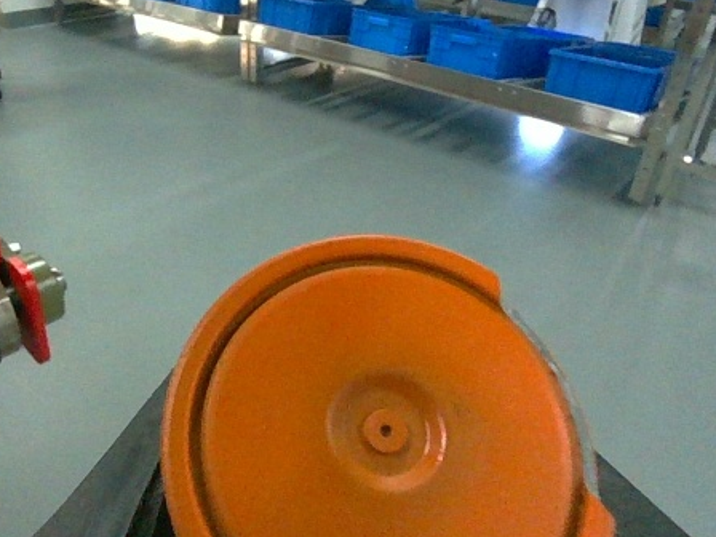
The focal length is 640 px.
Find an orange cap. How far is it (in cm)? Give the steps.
Position in the image: (373, 443)
Edges: (165, 420), (572, 420)
Span in pixels = 572 - 165 = 407 px
True span ≈ 4.3 cm
Distance = focal length · true span / span in pixels = 640 · 4.3 / 407 = 6.8 cm
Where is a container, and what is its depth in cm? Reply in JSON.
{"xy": [614, 75], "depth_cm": 215.6}
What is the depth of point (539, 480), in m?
0.065
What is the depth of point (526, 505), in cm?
6.4
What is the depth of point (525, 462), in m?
0.065
